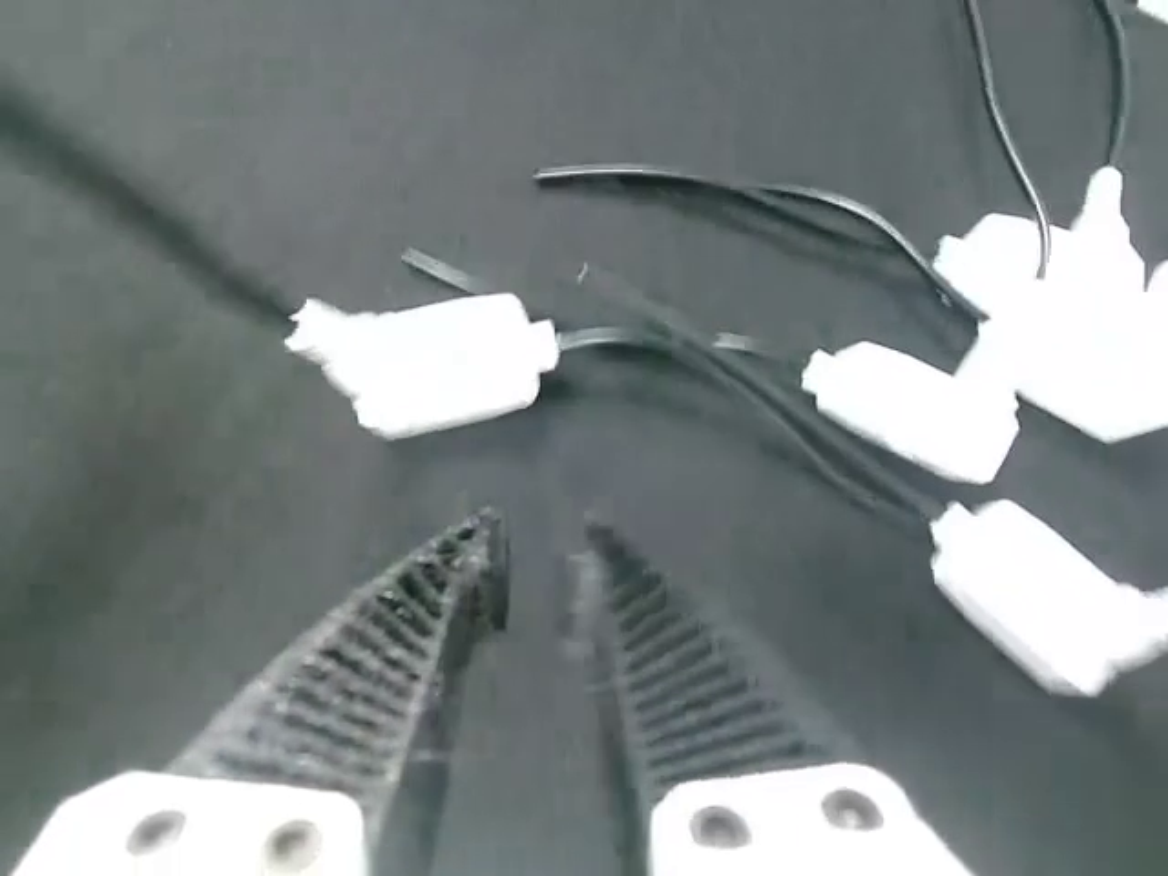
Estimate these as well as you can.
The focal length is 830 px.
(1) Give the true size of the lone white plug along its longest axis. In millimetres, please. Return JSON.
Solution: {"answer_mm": 71}
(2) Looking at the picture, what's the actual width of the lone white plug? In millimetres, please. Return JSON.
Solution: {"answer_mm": 37}
